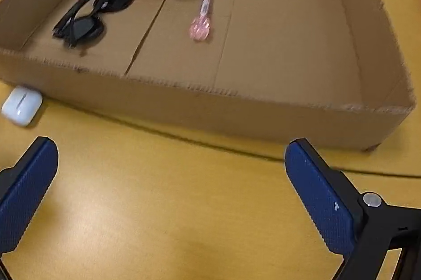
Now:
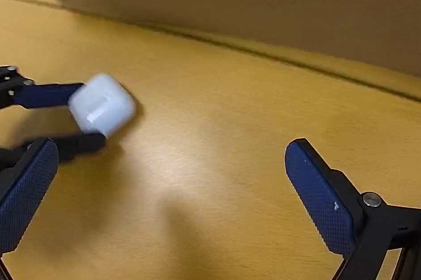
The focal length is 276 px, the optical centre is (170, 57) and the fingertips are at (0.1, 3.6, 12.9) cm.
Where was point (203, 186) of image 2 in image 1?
[123, 229]
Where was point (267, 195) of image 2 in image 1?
[178, 237]
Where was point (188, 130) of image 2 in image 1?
[104, 188]
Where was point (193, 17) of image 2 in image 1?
[104, 105]
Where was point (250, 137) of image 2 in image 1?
[153, 194]
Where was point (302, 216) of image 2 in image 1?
[213, 252]
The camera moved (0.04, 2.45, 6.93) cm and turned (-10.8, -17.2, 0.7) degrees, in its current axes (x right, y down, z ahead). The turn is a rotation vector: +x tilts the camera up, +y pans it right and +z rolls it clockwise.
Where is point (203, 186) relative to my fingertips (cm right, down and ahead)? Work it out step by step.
Same point in image 1: (123, 229)
Lens distortion: too large to triangulate
Depth by eye ≈ 15.2 cm
Right of the camera ≈ 1.9 cm
Down from the camera ≈ 7.8 cm
Offset = (right, down, depth) - fingertips = (1.9, 7.8, 15.2) - (0.1, 3.6, 12.9) = (1.8, 4.2, 2.3) cm
Between the fingers? no
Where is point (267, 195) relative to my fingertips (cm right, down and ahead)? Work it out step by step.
Same point in image 1: (178, 237)
Lens distortion: too large to triangulate
Depth by eye ≈ 13.7 cm
Right of the camera ≈ 5.5 cm
Down from the camera ≈ 7.9 cm
Offset = (right, down, depth) - fingertips = (5.5, 7.9, 13.7) - (0.1, 3.6, 12.9) = (5.4, 4.3, 0.8) cm
Between the fingers? no
